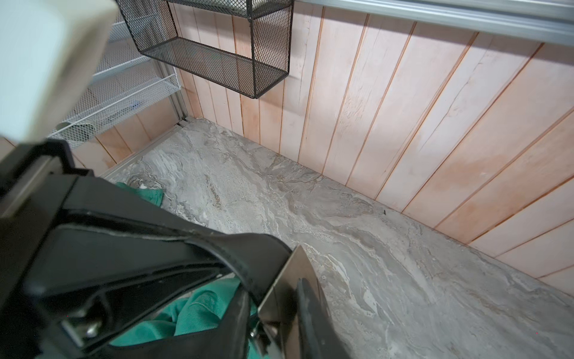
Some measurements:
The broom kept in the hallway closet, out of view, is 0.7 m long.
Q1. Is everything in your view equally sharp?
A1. No, the nearest parts are blurry.

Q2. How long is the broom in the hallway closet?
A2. The broom is 0.7 m long.

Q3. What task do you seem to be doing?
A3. Unclear, perhaps handling the green fabric.

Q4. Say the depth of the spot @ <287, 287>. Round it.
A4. approximately 9 cm

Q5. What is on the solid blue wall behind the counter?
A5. The wall isn't blue; it's pale pinkish panelling.

